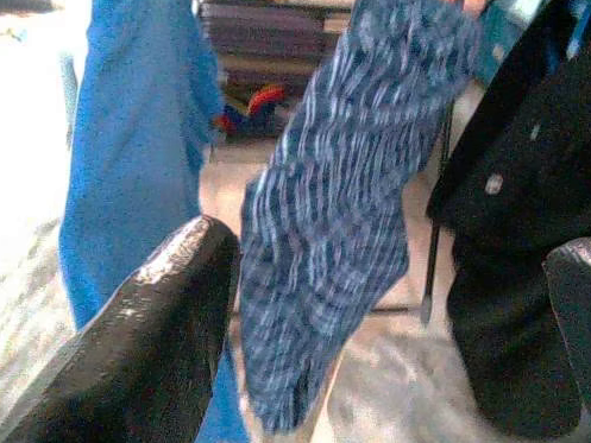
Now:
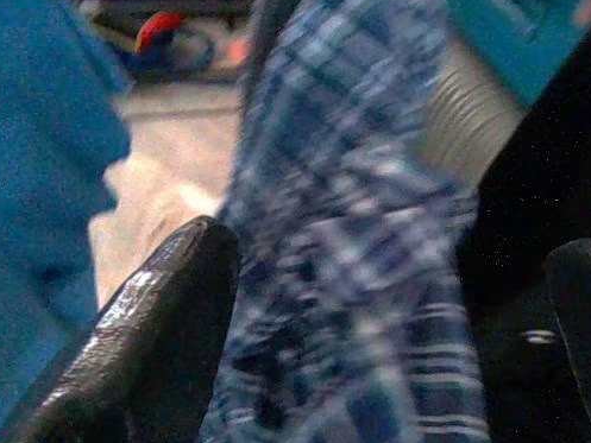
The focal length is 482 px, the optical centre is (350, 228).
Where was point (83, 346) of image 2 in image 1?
on the gripper
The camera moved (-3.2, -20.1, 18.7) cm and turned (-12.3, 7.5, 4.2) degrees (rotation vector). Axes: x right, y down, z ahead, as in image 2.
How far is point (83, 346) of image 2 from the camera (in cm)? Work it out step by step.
Same point in image 1: it moves with the camera, so can't triangulate
Depth by eye: about 6.2 cm
